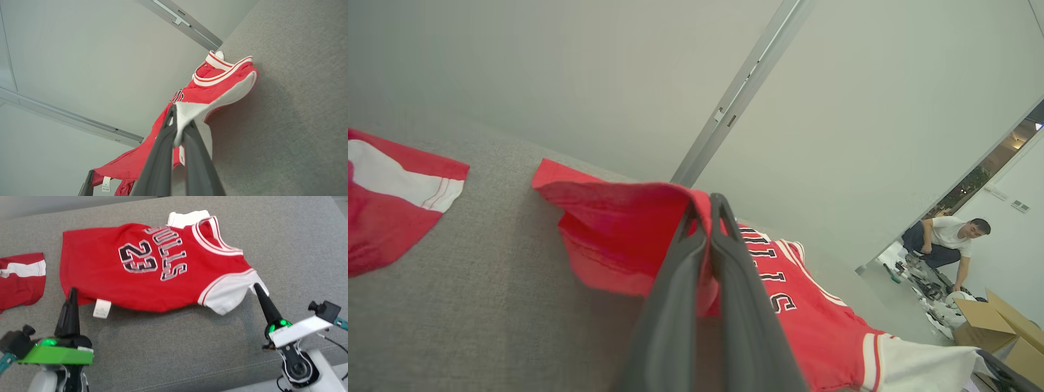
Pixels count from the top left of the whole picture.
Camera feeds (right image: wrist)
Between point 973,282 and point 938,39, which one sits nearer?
point 938,39

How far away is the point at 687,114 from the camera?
683mm

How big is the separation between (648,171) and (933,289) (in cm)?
328.2

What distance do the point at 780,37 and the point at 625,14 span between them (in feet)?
1.185

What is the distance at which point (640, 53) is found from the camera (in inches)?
22.77

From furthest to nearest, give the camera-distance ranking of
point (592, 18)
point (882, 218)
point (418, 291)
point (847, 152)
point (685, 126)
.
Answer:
point (882, 218) → point (847, 152) → point (685, 126) → point (592, 18) → point (418, 291)

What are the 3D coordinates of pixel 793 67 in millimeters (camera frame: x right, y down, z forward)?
(254, -311, 681)

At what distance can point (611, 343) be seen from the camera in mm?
198

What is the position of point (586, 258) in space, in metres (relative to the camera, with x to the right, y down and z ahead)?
(-0.099, 0.065, 0.241)

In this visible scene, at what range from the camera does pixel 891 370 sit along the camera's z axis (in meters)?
0.251

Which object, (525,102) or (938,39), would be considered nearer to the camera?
(525,102)

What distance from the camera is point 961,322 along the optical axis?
2056 millimetres

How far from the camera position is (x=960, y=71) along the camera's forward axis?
78.5 cm

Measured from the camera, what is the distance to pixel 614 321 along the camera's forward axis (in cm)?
21.2

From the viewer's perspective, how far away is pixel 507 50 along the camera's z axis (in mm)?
514

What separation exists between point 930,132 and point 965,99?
145 mm

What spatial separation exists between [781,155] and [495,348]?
797 mm

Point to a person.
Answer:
(944, 241)
